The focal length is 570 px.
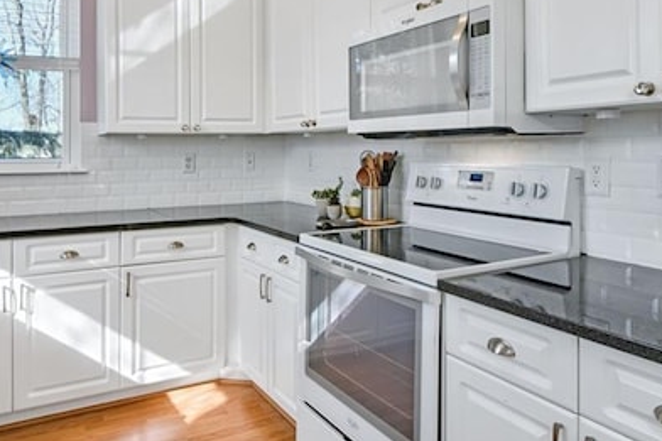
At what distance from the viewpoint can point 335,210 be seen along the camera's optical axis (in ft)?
9.12

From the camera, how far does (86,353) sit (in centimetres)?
265

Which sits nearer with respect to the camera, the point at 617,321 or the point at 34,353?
the point at 617,321

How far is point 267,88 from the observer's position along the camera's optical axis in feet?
10.5

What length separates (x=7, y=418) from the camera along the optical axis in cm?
254

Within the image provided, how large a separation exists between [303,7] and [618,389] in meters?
2.25

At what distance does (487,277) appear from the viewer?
1665 millimetres

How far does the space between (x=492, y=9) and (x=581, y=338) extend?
99cm

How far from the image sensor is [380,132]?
90.1 inches

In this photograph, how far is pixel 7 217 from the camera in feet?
9.20

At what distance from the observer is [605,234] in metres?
1.90

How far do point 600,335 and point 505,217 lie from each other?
904 mm

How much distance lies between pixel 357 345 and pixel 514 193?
2.50ft

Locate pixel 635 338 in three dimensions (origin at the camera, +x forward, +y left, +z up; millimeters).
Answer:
(1186, -584, -224)

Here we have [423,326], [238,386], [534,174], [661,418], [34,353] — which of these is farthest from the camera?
[238,386]

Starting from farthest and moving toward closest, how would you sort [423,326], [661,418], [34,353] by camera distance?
[34,353]
[423,326]
[661,418]

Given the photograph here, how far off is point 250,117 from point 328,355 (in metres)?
1.56

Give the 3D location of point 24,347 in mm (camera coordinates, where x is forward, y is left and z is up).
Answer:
(2502, 1369, -563)

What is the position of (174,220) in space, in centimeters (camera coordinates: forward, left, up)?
(280, 78, 0)

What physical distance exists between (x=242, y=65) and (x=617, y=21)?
2084mm

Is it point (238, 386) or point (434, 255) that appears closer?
point (434, 255)

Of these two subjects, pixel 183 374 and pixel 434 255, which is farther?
pixel 183 374

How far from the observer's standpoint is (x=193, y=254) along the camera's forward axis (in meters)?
2.88
